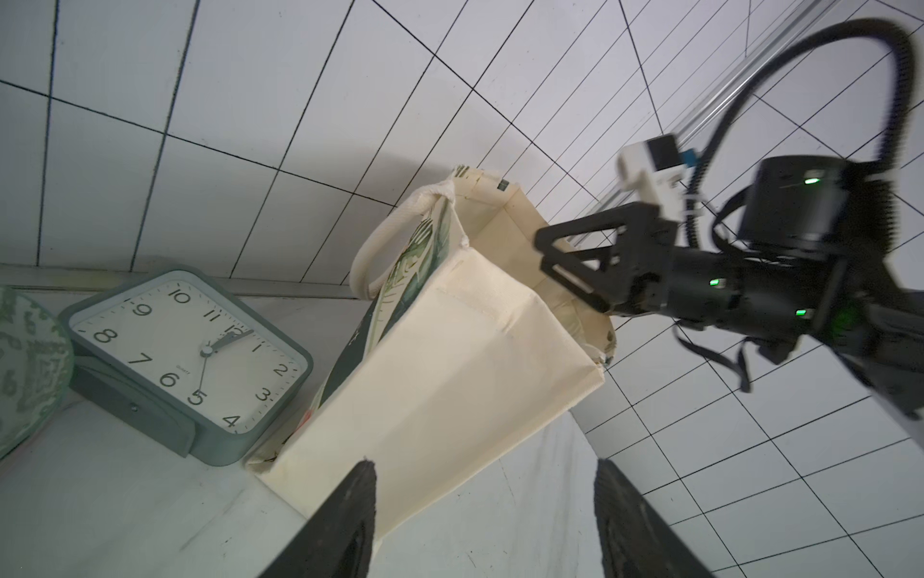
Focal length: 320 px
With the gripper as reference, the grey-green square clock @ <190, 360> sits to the left.
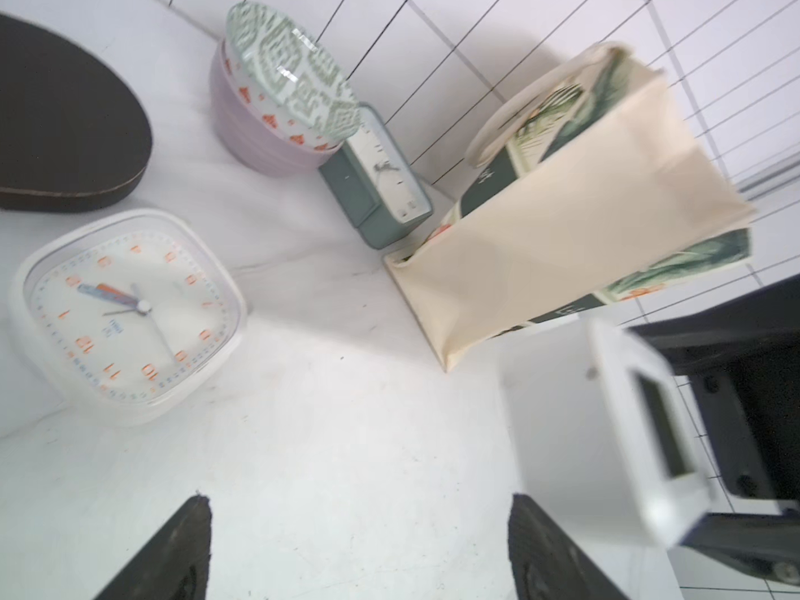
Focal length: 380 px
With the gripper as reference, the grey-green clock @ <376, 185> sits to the right.
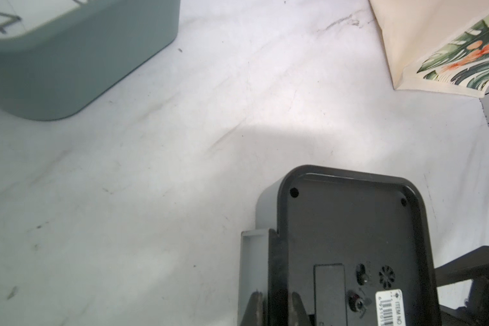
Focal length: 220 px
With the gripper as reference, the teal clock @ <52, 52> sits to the left.
